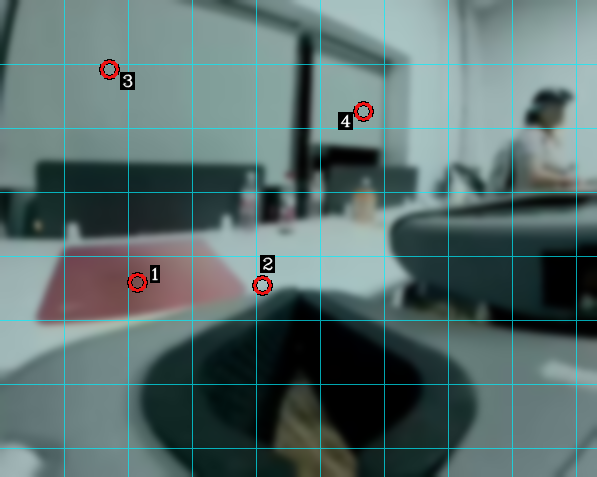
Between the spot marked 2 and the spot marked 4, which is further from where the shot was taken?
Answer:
the spot marked 4
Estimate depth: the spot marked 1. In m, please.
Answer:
0.626 m
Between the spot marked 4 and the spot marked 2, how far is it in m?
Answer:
1.505 m
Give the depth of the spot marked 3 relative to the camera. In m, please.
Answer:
0.774 m
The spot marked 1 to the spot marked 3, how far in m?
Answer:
0.803 m
